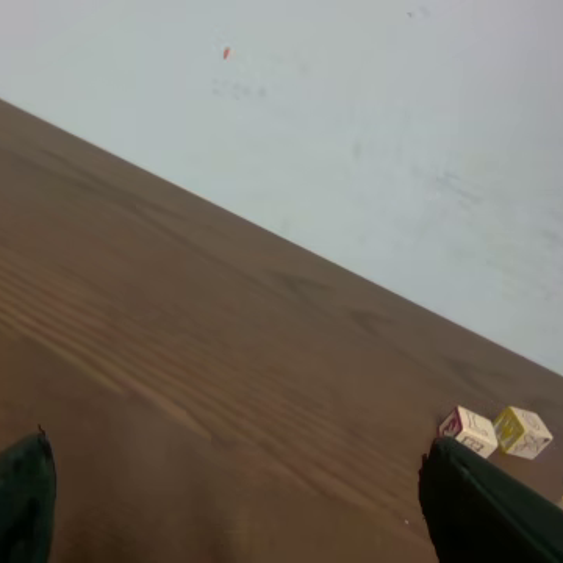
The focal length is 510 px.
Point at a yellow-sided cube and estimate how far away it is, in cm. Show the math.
Pixel: (523, 432)
Opposite edges: (502, 449), (538, 416)
Size in the image = √((538 - 502)² + (449 - 416)²) = 49 px
Real size ≈ 4.1 cm
Depth = focal length × real size / size in the image = 510 × 4.1 / 49 = 42.7 cm
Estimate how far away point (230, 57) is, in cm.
54.0
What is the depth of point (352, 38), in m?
0.51
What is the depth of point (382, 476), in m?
0.35
